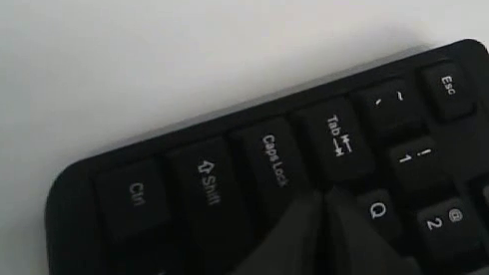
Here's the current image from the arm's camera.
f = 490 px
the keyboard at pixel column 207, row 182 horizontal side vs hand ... left
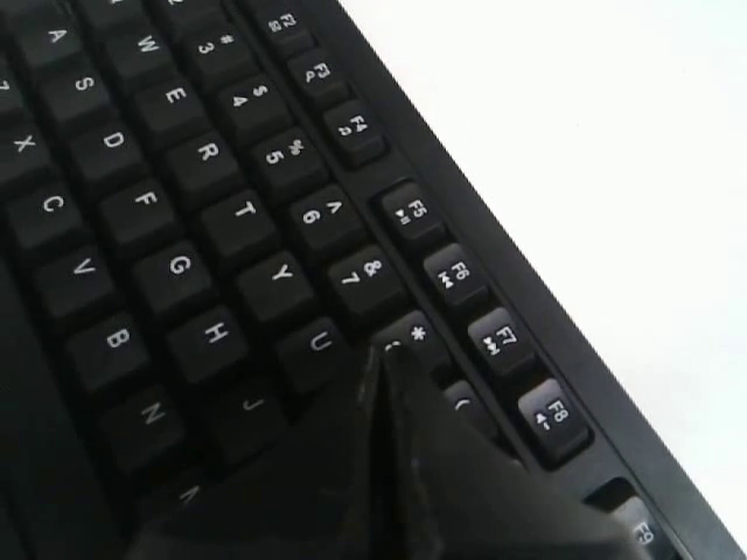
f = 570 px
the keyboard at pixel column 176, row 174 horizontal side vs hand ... left
